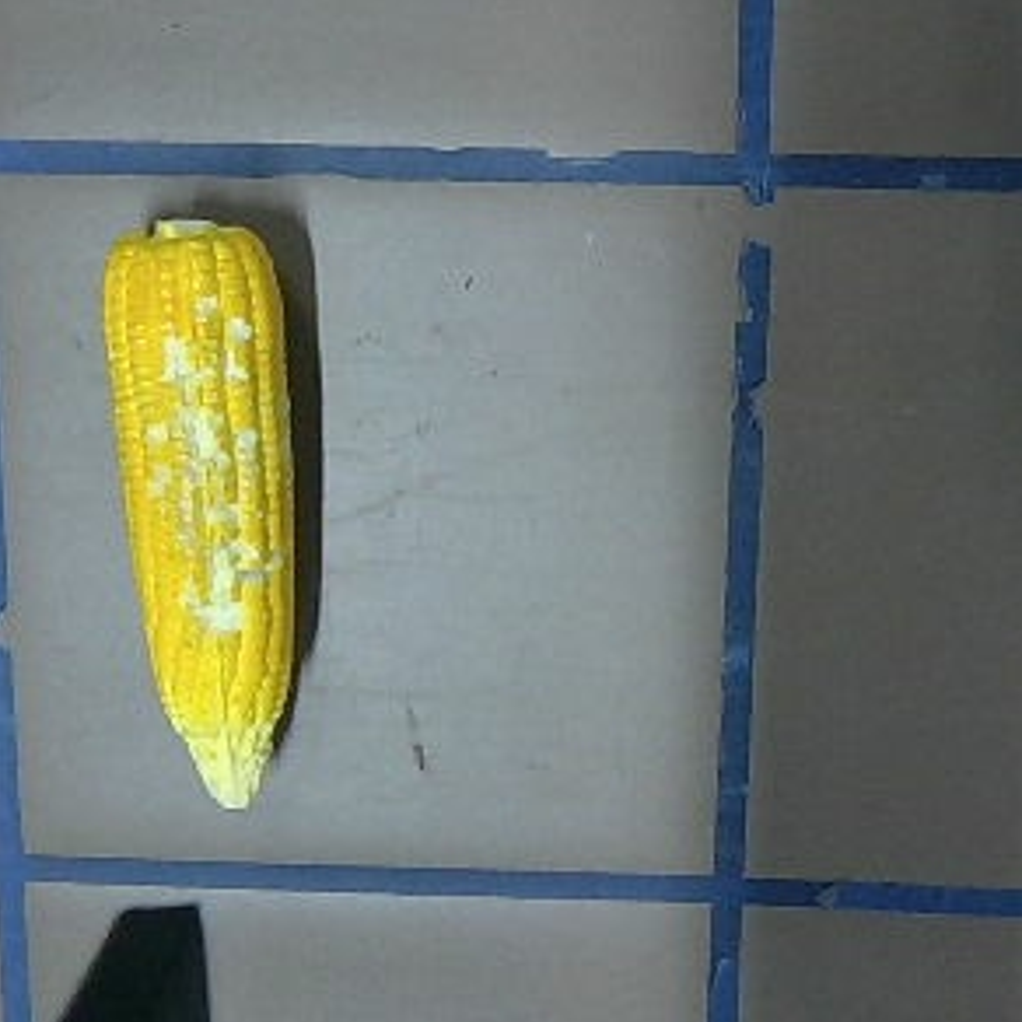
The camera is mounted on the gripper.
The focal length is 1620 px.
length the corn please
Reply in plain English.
Maybe 18.2 cm.

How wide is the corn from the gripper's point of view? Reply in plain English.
Maybe 4.7 cm.

